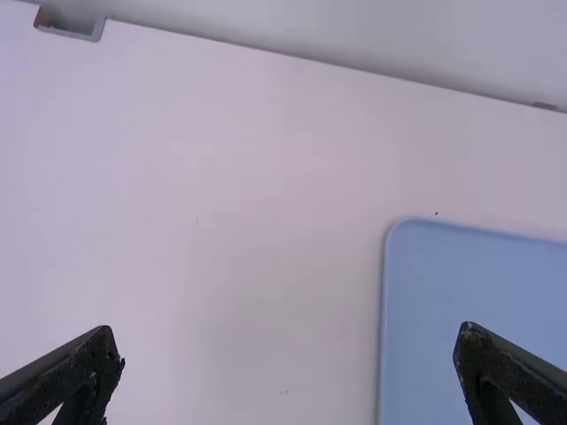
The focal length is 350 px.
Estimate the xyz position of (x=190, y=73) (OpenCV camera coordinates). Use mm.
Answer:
(-101, -152, 368)

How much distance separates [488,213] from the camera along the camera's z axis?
0.383m

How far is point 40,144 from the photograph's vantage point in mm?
321

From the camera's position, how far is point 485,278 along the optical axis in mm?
358

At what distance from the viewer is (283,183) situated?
0.352m

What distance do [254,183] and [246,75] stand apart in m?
0.126

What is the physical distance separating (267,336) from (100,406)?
23.4cm

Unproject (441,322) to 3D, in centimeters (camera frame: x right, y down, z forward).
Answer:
(15.3, 10.4, 33.7)

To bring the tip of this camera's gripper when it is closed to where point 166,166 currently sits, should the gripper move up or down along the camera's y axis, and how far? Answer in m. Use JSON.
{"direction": "up", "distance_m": 0.084}

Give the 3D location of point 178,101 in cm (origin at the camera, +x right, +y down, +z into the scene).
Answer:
(-10.9, -11.9, 35.7)

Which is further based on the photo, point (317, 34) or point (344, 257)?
point (317, 34)

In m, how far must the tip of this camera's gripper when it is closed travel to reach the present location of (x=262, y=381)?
0.233

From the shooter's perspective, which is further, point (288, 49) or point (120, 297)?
point (288, 49)

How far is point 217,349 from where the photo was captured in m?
0.301

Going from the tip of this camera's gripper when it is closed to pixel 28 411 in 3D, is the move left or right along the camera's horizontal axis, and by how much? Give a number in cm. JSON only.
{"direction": "left", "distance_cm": 4.8}

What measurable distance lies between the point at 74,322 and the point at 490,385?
12.15 inches

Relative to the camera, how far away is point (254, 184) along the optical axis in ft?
1.136

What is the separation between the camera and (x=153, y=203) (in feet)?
1.066

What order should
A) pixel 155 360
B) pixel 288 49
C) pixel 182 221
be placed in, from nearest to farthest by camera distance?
pixel 155 360
pixel 182 221
pixel 288 49

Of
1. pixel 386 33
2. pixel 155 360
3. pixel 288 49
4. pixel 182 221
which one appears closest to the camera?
pixel 155 360

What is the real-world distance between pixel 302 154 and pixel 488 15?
231mm

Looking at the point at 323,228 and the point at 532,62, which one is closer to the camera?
the point at 323,228

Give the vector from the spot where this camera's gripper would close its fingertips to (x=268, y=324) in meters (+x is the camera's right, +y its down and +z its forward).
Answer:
(-0.015, 0.062, 0.218)

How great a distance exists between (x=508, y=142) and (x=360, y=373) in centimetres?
32.2

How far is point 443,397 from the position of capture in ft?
1.045

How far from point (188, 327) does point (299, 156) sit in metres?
0.198

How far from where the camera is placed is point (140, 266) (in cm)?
30.8
